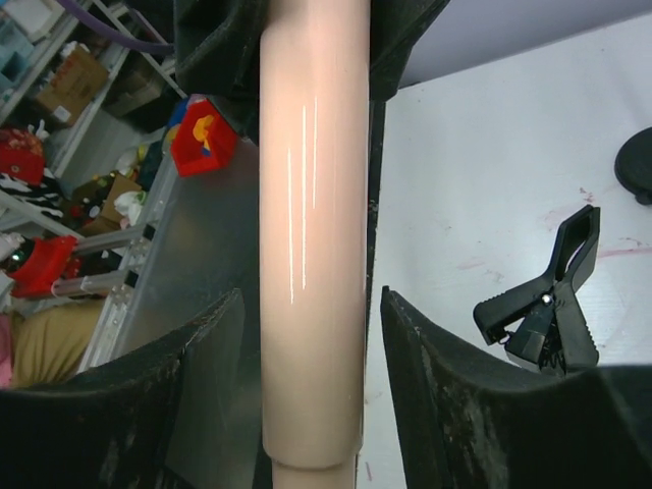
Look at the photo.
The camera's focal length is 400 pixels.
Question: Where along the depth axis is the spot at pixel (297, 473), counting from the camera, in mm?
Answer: 108

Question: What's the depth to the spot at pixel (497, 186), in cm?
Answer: 56.1

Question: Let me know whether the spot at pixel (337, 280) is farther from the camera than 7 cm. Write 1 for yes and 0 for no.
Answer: 1

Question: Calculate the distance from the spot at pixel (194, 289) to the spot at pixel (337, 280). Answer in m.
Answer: 0.690

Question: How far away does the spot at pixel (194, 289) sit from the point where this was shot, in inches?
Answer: 29.4

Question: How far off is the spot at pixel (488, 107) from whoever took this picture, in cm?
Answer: 63.8

